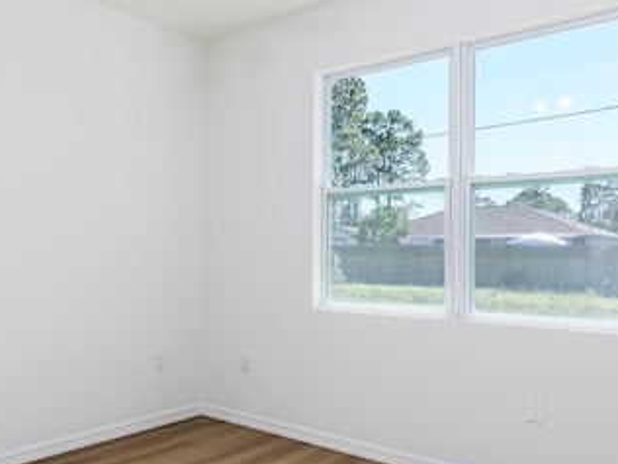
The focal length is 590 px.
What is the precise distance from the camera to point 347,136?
3.81 m

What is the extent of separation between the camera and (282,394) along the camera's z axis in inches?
153

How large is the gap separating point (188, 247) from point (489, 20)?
244 cm

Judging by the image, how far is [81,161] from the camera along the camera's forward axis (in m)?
3.56

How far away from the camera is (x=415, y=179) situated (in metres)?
3.49

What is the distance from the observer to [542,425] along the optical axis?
292 centimetres

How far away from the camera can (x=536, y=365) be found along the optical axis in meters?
2.95

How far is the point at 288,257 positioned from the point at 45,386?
169 centimetres

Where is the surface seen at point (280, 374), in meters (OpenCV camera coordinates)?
(-0.20, 0.95, 3.89)

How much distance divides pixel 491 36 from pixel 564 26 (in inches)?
13.3

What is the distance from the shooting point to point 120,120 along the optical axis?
12.5 feet

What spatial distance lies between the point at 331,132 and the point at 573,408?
6.88 ft

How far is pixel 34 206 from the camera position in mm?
3301

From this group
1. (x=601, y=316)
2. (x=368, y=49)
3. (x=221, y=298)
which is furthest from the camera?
(x=221, y=298)

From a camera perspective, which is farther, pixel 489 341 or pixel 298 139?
pixel 298 139

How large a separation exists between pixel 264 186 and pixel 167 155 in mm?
749

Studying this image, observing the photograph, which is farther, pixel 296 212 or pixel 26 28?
pixel 296 212

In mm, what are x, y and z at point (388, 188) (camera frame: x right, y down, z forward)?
(457, -253, 3577)

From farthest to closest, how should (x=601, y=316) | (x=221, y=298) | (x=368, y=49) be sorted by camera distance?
(x=221, y=298) > (x=368, y=49) > (x=601, y=316)

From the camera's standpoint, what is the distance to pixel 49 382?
11.0 ft

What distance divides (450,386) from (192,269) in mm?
2018

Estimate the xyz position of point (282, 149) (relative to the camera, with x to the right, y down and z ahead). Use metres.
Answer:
(-0.19, -0.54, 3.93)
